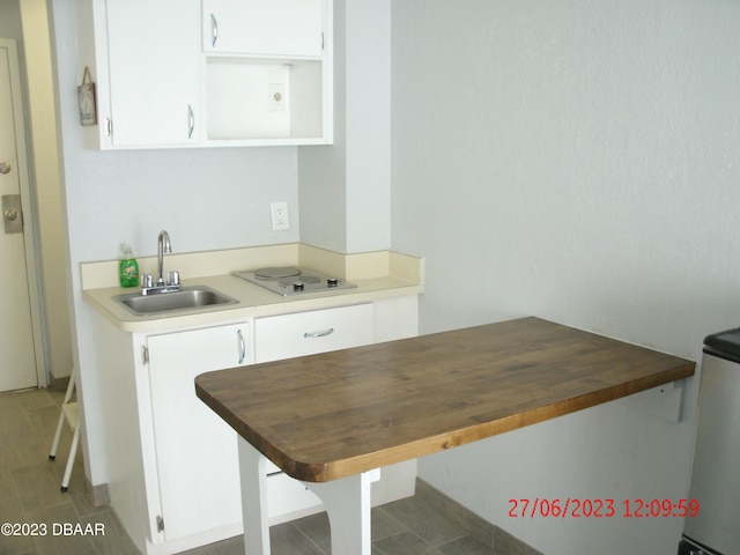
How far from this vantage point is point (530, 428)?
257cm

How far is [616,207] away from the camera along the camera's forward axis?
85.3 inches

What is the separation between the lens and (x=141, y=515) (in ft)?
8.91

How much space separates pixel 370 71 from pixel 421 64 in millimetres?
240

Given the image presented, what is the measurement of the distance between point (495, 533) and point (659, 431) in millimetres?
900

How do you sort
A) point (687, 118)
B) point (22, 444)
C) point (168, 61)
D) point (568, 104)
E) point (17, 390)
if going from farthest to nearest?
point (17, 390)
point (22, 444)
point (168, 61)
point (568, 104)
point (687, 118)

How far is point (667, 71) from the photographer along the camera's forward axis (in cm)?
198

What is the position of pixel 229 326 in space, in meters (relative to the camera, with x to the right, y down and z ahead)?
(-0.51, 0.18, 2.68)

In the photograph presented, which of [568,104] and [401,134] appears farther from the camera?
[401,134]

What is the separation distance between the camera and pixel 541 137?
2.40 meters

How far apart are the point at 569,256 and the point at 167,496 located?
165 centimetres

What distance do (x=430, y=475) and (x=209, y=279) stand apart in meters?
1.26

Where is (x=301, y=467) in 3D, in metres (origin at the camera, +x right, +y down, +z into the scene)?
(-0.13, 0.36, 1.40)

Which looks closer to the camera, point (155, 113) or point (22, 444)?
point (155, 113)

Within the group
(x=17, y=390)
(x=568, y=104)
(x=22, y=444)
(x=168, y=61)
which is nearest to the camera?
(x=568, y=104)

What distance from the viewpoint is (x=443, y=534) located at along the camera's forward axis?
2867 millimetres

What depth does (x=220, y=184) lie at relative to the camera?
3.26m

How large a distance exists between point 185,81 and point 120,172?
0.49 meters

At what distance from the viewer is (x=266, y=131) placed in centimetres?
329

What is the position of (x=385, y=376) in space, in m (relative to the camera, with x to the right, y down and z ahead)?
(0.04, 0.25, 1.89)

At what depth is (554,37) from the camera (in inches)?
90.9

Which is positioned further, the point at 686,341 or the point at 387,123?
the point at 387,123

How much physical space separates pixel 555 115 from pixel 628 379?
0.91 m
